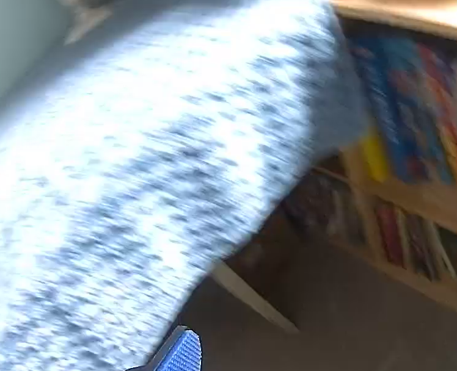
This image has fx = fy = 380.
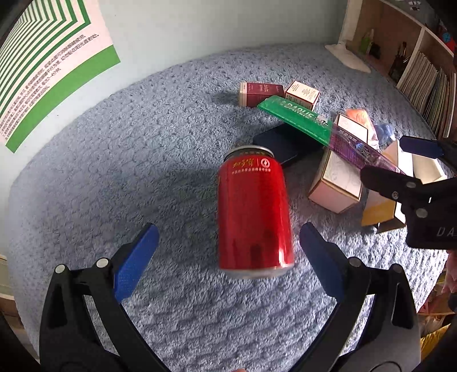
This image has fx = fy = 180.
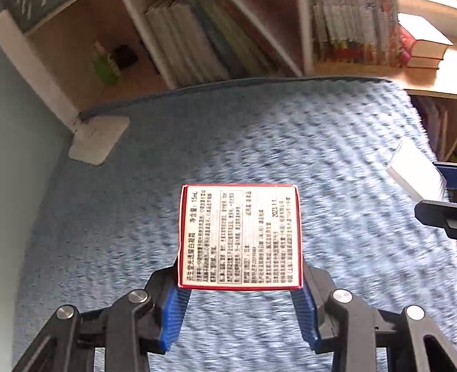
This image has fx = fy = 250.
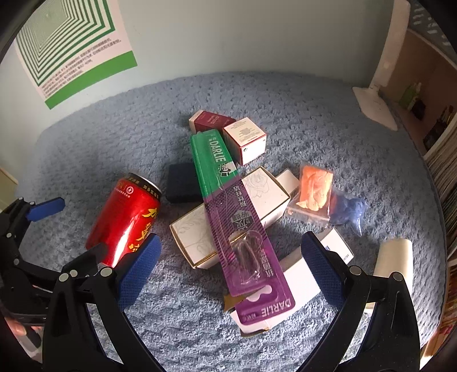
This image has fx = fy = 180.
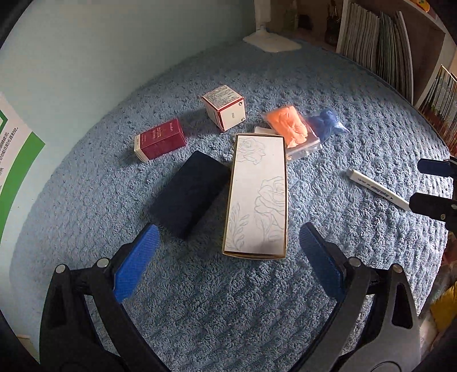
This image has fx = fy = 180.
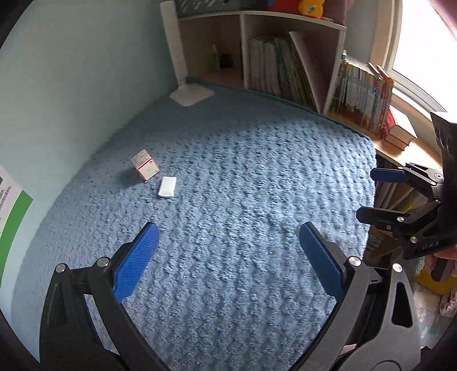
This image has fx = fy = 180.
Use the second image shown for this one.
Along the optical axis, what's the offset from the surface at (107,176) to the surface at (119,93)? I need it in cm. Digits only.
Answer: 9.3
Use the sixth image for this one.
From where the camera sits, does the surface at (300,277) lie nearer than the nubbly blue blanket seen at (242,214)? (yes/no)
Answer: yes
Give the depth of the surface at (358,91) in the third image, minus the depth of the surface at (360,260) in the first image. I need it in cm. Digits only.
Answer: -60.8
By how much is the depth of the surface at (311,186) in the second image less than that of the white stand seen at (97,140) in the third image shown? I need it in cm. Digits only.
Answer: 25.9
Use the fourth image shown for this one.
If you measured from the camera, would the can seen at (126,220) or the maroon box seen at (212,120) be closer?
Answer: can
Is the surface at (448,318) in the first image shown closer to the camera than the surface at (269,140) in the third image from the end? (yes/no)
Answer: no
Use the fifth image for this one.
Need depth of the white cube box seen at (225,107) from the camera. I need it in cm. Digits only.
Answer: 19.7
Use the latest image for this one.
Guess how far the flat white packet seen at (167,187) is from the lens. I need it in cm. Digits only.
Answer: 32.0
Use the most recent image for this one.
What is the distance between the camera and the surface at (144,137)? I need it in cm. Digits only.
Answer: 42.8
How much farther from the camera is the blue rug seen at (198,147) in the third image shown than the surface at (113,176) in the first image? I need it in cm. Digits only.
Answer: 6.3
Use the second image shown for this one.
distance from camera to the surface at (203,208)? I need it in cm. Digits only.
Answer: 19.3
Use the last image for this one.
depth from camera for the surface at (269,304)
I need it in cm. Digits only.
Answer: 19.8
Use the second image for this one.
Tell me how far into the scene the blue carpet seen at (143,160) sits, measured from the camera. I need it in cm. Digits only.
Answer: 22.6
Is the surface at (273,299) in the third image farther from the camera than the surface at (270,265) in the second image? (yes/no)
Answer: yes
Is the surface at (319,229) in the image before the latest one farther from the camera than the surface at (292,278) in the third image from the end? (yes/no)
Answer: yes
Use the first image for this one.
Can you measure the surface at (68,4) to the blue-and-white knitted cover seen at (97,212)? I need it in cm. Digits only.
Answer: 74.1
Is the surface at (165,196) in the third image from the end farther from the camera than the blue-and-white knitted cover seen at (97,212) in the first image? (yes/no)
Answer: no
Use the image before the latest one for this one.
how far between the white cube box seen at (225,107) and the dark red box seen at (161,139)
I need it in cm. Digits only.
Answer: 8.8
